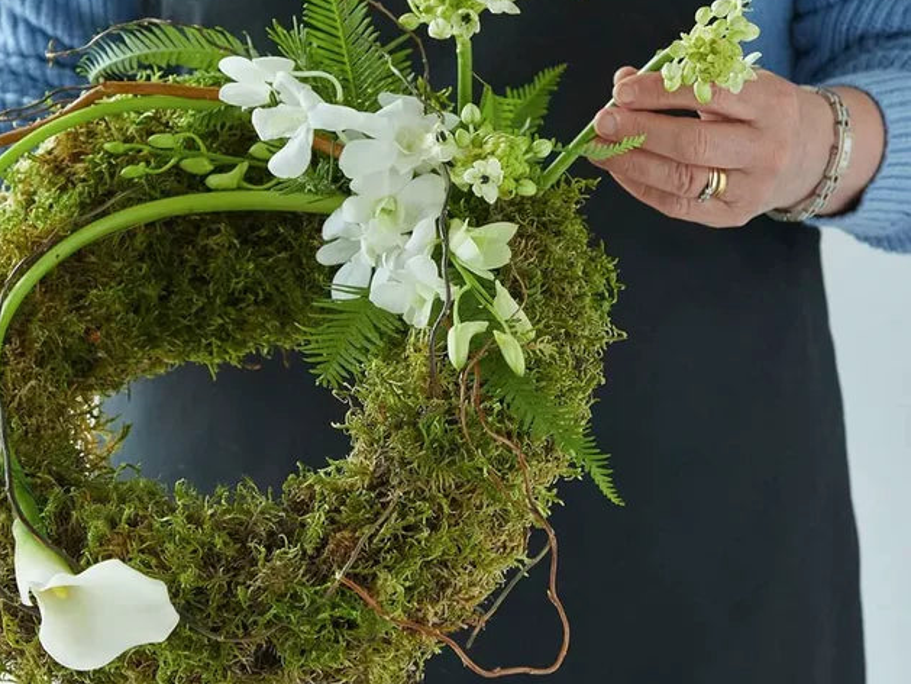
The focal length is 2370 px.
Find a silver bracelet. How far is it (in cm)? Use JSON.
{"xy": [832, 163], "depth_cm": 129.1}
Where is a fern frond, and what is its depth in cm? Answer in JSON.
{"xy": [339, 9], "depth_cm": 99.4}
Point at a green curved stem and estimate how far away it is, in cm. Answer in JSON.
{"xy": [115, 228], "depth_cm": 103.1}
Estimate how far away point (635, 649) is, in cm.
140.5
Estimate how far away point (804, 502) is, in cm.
143.8
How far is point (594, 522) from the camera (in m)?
1.406
